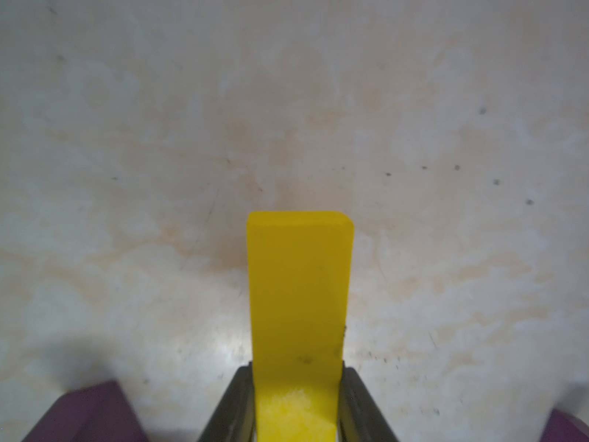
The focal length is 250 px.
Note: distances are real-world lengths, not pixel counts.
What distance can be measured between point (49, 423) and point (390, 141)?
0.593 ft

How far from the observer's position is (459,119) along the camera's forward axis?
0.351 feet

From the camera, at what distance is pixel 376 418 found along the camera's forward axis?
0.209 ft

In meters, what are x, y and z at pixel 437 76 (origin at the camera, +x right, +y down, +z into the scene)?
(0.056, -0.053, 0.102)

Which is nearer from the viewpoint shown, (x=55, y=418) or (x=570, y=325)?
(x=55, y=418)

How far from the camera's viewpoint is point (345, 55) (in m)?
0.095

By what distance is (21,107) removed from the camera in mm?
83

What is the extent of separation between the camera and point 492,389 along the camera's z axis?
0.149 meters

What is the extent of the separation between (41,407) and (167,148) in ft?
0.425

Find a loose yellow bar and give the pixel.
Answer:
[298,287]

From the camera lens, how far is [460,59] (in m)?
0.102

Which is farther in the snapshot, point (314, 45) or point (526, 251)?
point (526, 251)

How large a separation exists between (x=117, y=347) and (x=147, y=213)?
6.1 centimetres

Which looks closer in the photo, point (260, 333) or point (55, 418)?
point (260, 333)

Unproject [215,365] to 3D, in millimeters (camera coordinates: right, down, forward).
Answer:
(-39, 66, 117)

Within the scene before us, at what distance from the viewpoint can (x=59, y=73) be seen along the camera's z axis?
8.3 cm

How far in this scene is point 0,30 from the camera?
7.8 cm

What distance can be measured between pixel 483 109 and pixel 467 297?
3.32 inches
